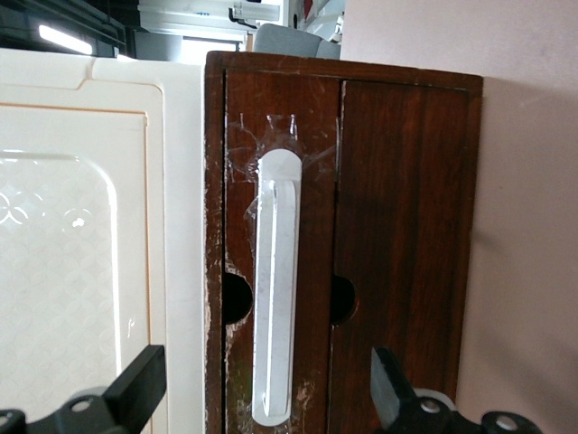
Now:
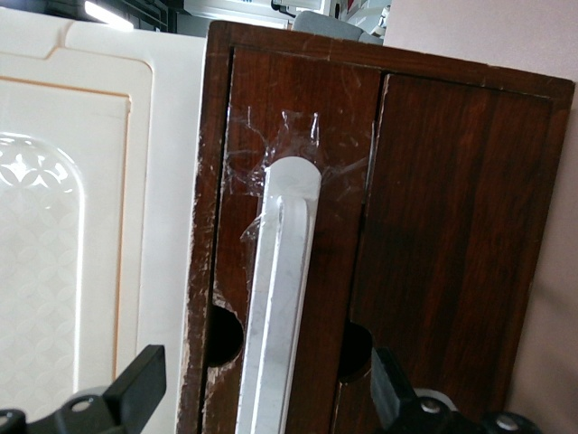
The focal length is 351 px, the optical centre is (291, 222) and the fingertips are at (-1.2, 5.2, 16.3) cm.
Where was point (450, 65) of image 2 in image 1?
[390, 70]
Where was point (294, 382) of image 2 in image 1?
[296, 328]
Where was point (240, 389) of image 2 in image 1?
[254, 338]
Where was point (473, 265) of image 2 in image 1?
[425, 221]
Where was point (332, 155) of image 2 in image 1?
[308, 145]
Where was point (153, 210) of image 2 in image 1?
[171, 201]
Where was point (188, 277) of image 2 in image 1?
[204, 251]
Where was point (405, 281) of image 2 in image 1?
[374, 238]
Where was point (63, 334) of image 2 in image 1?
[104, 310]
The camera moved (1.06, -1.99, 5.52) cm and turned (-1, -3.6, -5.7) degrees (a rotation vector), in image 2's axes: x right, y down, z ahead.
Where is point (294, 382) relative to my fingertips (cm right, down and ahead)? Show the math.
Match in image 1: (296, 328)
Lens distortion: small
Corrected for the turn = (296, 328) rotated by (1, 3.6, 5.7) degrees = (308, 323)
Parallax in y = 323 - 382 = -59 px
Pixels from centre = 323 - 222 = 101 px
Depth = (focal length · move down - pixels from centre · move ahead) / parallax = (351 · (-1.99) - 101 · 5.52) / (-59) = (-698.49 - 557.52) / (-59) = -1256.01 / (-59) = 21.3 cm
Right of the camera = (x - centre x) · depth / focal length = (294 - 291) · 21.3 / 351 = 0.2 cm
Down from the camera = (y - centre y) · depth / focal length = (382 - 222) · 21.3 / 351 = 9.7 cm
Offset = (right, down, depth) - fingertips = (0.2, 9.7, 21.3) - (-1.2, 5.2, 16.3) = (1.4, 4.5, 5.0) cm
Between the fingers? no
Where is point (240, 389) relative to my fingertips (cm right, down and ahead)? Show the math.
Match in image 1: (254, 338)
Lens distortion: small
Corrected for the turn = (254, 338) rotated by (1, 3.6, 5.7) degrees = (265, 328)
Parallax in y = 328 - 389 = -61 px
Pixels from centre = 328 - 222 = 106 px
Depth = (focal length · move down - pixels from centre · move ahead) / parallax = (351 · (-1.99) - 106 · 5.52) / (-61) = (-698.49 - 585.12) / (-61) = -1283.61 / (-61) = 21.0 cm
Right of the camera = (x - centre x) · depth / focal length = (240 - 291) · 21.0 / 351 = -3.1 cm
Down from the camera = (y - centre y) · depth / focal length = (389 - 222) · 21.0 / 351 = 10.0 cm
Offset = (right, down, depth) - fingertips = (-3.1, 10.0, 21.0) - (-1.2, 5.2, 16.3) = (-1.9, 4.8, 4.7) cm
Between the fingers? no
